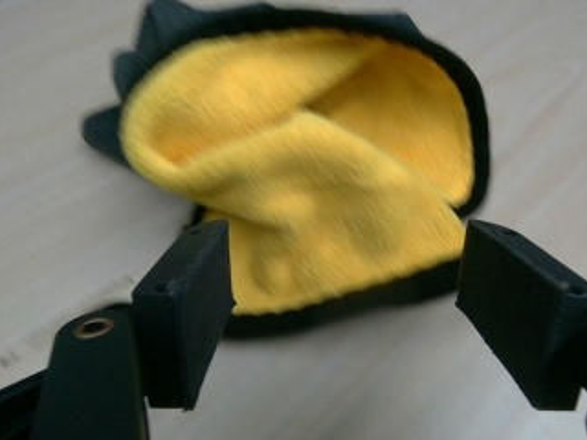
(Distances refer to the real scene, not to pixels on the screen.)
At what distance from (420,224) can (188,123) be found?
103mm

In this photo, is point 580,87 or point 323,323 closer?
point 323,323

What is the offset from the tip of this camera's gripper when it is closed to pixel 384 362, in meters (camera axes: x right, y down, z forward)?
(0.021, 0.049, 0.044)

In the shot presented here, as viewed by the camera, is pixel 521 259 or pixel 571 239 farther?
pixel 571 239

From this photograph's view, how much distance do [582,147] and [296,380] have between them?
20.6 centimetres

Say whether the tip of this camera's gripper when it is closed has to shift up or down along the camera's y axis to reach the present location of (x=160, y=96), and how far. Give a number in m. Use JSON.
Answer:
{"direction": "up", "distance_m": 0.056}

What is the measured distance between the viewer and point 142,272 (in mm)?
185

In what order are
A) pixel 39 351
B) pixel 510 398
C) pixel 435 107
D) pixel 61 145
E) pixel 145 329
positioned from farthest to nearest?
pixel 61 145 > pixel 435 107 > pixel 39 351 > pixel 510 398 > pixel 145 329

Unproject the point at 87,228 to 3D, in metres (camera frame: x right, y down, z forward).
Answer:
(-0.103, 0.004, 0.203)

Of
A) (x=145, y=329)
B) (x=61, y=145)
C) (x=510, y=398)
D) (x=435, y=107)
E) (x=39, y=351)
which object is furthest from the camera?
(x=61, y=145)

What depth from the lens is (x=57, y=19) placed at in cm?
33.0

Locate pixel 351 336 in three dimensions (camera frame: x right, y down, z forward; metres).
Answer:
(0.024, 0.048, 0.164)

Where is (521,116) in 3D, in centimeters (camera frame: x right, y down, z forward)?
(14.1, -6.4, 23.8)

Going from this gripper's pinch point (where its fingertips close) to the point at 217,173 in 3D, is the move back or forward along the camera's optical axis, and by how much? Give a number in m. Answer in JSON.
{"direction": "forward", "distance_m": 0.040}

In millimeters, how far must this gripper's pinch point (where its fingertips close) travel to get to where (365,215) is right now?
51

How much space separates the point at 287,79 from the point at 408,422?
0.474 ft

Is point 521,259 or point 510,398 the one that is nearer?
point 521,259

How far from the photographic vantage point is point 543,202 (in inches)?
7.82

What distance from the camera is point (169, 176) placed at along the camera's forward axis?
157mm

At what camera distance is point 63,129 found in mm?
248

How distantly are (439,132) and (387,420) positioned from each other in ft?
0.44

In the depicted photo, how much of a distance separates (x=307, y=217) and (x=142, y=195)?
0.10m

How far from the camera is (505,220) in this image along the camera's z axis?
0.19m

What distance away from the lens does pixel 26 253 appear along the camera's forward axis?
195 mm

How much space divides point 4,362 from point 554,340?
0.19 metres

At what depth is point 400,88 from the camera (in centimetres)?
19.3

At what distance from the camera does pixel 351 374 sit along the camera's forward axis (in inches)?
6.10
